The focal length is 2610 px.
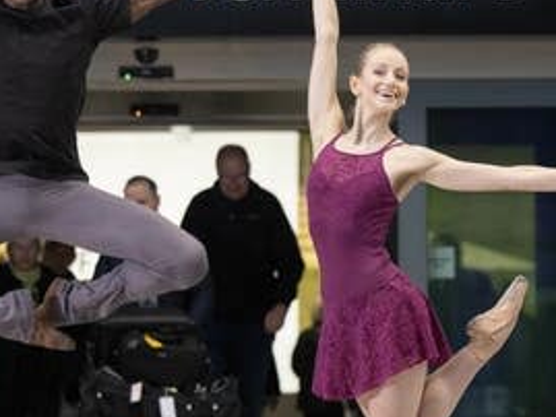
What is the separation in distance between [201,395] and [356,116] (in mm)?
5691

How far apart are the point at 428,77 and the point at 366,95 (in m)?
6.01

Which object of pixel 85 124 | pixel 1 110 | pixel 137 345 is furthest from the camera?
pixel 85 124

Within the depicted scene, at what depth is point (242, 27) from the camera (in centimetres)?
1475

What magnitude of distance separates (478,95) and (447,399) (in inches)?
242

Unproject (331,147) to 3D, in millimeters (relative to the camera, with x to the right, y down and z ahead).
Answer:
(191, -217, 9323)

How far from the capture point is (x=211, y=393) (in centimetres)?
1482

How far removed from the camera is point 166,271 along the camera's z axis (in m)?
8.12

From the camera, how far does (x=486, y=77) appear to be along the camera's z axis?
15.3m

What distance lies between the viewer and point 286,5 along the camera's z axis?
48.5 ft

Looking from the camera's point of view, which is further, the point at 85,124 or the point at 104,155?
the point at 104,155

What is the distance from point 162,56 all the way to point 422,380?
624 cm

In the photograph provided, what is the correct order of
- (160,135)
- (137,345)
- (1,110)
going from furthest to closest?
1. (160,135)
2. (137,345)
3. (1,110)

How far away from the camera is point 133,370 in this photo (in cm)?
1480

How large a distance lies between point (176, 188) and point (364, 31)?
7939 millimetres

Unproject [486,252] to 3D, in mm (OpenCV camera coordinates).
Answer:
(1222, 261, 15345)

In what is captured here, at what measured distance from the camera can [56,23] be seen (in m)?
8.35

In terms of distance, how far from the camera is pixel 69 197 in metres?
8.15

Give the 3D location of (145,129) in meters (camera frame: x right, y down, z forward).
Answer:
(-0.90, -0.54, 17.82)

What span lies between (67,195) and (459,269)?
738 centimetres

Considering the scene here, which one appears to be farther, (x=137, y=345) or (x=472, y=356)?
(x=137, y=345)

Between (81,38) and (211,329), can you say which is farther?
(211,329)

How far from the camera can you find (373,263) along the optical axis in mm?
9190
